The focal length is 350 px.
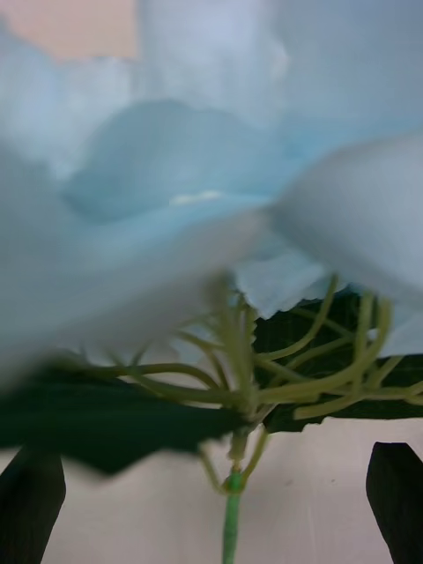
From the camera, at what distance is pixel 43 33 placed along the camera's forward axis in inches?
5.50

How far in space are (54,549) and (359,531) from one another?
0.436 ft

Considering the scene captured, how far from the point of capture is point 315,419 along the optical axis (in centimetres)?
13.5

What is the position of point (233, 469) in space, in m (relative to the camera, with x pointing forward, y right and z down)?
(0.139, 0.011, 0.075)

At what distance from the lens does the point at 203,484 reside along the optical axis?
14.3cm

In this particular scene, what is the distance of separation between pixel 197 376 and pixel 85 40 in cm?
14.1

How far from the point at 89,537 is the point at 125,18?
21.9 centimetres

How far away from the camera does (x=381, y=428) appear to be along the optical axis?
133mm

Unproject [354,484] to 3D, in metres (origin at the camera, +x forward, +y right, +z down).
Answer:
(0.136, 0.059, 0.080)

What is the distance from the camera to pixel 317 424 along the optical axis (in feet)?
0.446

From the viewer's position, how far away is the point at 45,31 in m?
0.139

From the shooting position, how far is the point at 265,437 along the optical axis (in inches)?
5.48

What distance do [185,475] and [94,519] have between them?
0.047 m

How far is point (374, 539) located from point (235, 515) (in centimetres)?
5.5

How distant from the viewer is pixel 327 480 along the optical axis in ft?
0.450

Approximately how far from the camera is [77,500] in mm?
151

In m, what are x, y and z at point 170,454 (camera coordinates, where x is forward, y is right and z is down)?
(0.144, -0.015, 0.072)
